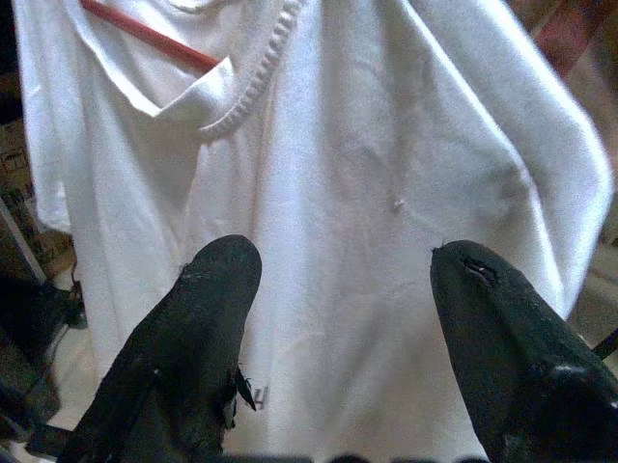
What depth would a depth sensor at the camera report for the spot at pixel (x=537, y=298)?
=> 6.7 cm
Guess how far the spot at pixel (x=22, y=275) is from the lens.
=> 90.2 cm
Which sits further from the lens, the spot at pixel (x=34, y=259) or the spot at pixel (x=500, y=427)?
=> The spot at pixel (x=34, y=259)
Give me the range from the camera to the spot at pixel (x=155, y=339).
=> 6.4 cm
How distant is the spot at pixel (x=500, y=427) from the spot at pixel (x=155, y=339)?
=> 6.1 cm
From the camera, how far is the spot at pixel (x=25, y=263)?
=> 88.3 cm
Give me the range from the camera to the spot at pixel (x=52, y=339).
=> 91.1 cm
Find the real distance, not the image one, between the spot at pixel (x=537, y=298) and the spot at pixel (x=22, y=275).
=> 109.7 cm
